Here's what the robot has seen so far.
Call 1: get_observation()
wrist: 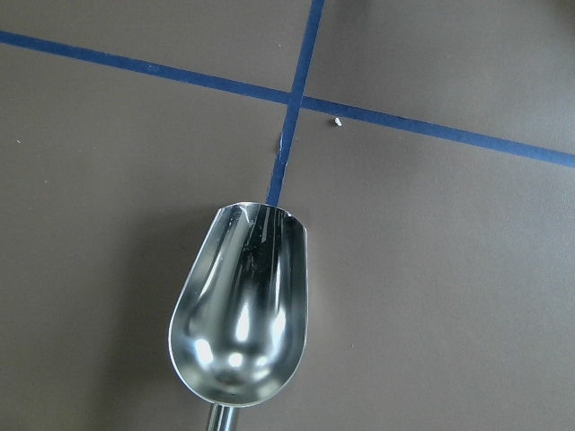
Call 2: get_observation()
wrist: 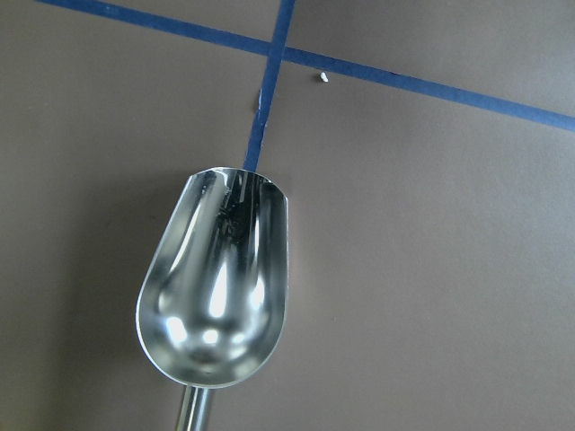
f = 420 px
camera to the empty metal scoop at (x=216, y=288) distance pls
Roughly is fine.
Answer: 290 mm
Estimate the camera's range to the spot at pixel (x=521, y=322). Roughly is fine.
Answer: 329 mm
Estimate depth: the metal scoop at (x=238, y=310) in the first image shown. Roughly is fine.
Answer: 315 mm
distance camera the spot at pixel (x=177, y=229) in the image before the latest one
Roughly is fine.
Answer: 342 mm
